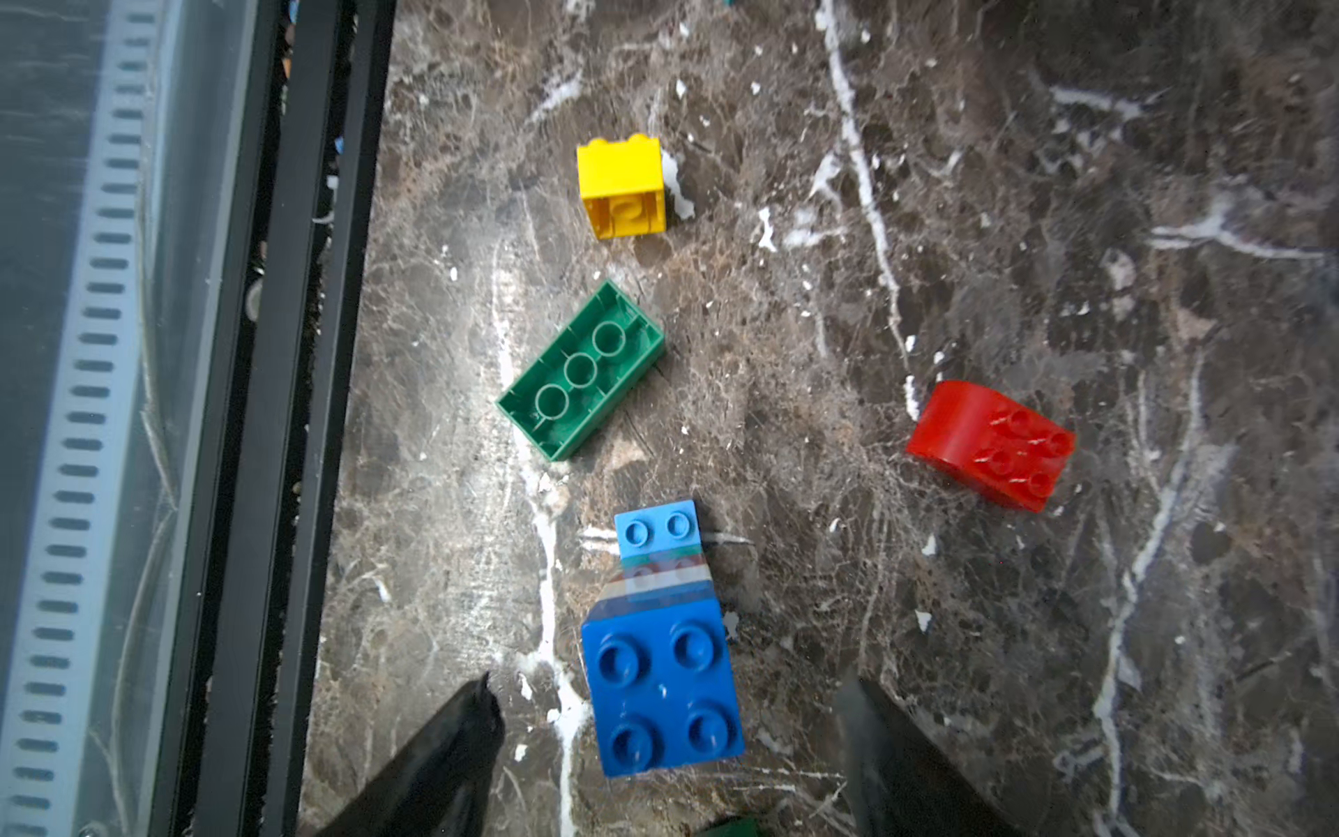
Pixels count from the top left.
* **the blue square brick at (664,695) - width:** 32 mm
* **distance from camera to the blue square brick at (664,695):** 102 mm
